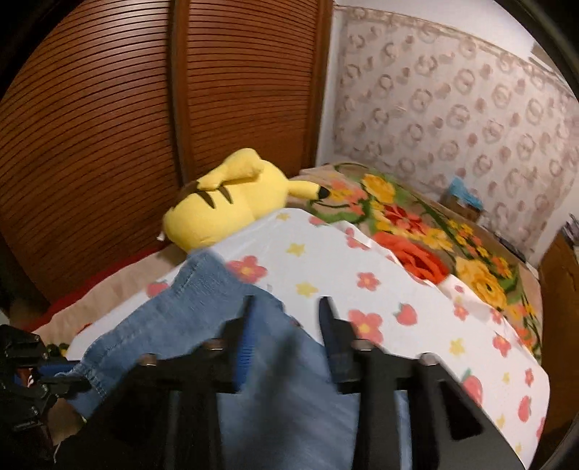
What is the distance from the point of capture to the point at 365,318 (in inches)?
9.54

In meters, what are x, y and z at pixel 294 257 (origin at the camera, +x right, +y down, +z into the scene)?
(0.014, 0.012, 0.301)

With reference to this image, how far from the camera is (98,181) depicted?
458 millimetres

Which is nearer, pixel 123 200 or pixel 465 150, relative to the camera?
pixel 123 200

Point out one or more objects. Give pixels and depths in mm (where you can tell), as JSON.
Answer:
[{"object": "blurred pants", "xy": [195, 307]}, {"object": "flowered blanket", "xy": [415, 224], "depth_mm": 881}]

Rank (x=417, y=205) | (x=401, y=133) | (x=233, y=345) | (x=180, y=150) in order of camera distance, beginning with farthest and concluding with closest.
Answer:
(x=401, y=133) > (x=417, y=205) > (x=180, y=150) > (x=233, y=345)

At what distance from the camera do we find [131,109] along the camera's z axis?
0.426 meters

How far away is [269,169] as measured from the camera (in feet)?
2.050

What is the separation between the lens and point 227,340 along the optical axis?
8.3 cm

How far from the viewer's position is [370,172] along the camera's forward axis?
1159 mm

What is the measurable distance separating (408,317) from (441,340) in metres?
0.057

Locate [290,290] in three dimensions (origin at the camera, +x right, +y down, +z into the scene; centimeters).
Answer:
(0.7, 4.8, 26.1)

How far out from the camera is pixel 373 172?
1.167 metres

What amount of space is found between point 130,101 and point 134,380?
0.671 m

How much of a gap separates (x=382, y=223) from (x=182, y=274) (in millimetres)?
817

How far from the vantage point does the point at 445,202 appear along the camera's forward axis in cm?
140.2

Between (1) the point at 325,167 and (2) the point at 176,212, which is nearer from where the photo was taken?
(2) the point at 176,212

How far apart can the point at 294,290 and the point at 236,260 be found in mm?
83
